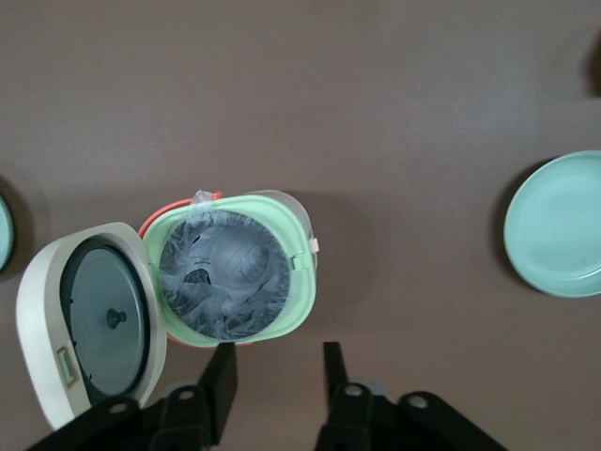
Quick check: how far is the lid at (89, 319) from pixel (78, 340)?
23 mm
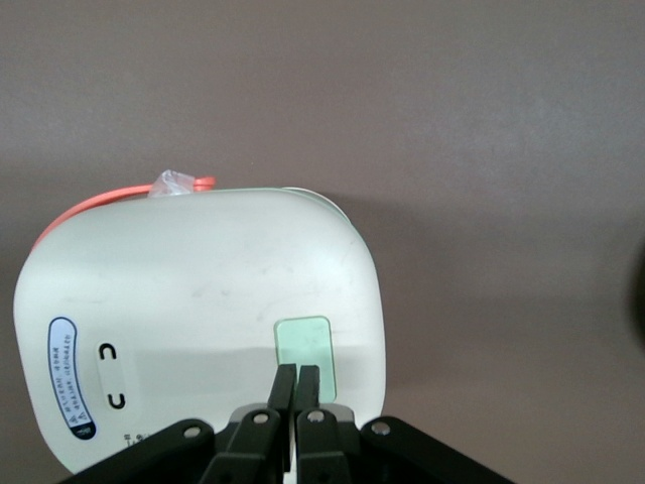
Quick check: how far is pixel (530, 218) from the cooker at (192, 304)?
307 mm
